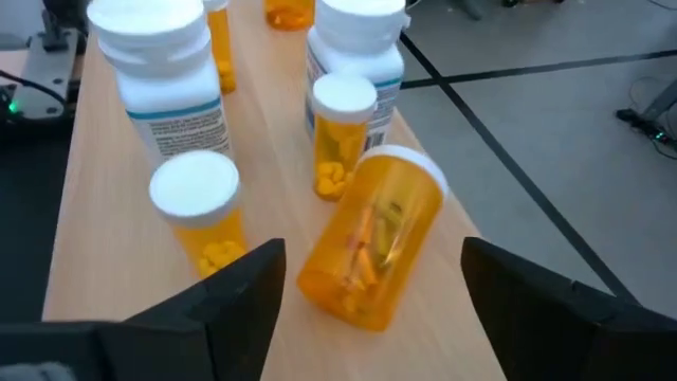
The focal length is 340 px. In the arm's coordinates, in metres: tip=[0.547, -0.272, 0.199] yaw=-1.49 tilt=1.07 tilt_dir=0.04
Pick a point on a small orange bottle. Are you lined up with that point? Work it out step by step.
Small orange bottle: pixel (353, 275)
Going straight down, the gripper lands at: (366, 271)
Error right in the image ≈ -0.004 m
Error up in the image ≈ -0.001 m
Image right, in the arm's axes = (cos(yaw), sin(yaw)) = (cos(-1.49), sin(-1.49)) = (0.081, -0.997)
Image up, in the arm's axes = (-sin(yaw), cos(yaw)) = (0.997, 0.081)
Move = error right × image right + error up × image up = -0.004 × (0.081, -0.997) + (-0.001) × (0.997, 0.081) = (-0.001, 0.004) m
Goal = tip + move = (0.547, -0.272) + (-0.001, 0.004) = (0.546, -0.268) m
Length of the move = √((-0.001)² + 0.004²) = 0.004 m
Lined up (within 0.02 m)? 0.004 < 0.02, so yes
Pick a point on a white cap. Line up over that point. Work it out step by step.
White cap: pixel (194, 188)
Going straight down, the gripper lands at: (366, 271)
Error right in the image ≈ -0.055 m
Error up in the image ≈ 0.010 m
Image right, in the arm's axes = (cos(yaw), sin(yaw)) = (cos(-1.49), sin(-1.49)) = (0.081, -0.997)
Image up, in the arm's axes = (-sin(yaw), cos(yaw)) = (0.997, 0.081)
Move = error right × image right + error up × image up = -0.055 × (0.081, -0.997) + 0.010 × (0.997, 0.081) = (0.006, 0.056) m
Goal = tip + move = (0.547, -0.272) + (0.006, 0.056) = (0.553, -0.216) m
Length of the move = √(0.006² + 0.056²) = 0.056 m
Lined up before moving (within 0.02 m)? 0.056 ≥ 0.02, so no
